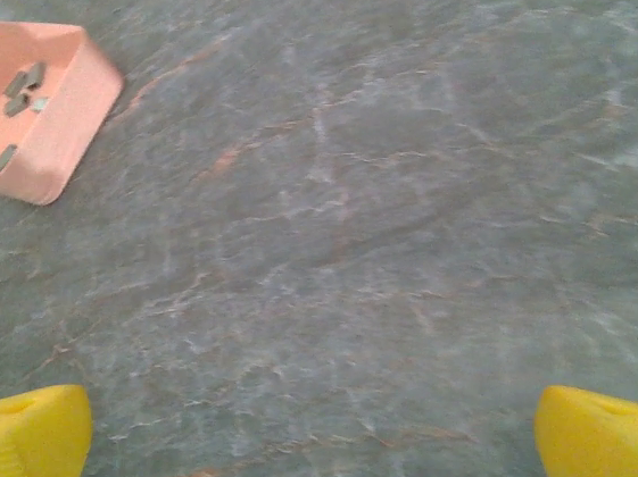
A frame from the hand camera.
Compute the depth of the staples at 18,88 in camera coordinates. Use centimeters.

40.0

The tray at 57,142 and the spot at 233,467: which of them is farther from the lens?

tray at 57,142

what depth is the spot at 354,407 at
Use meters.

0.183

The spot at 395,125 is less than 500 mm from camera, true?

Yes

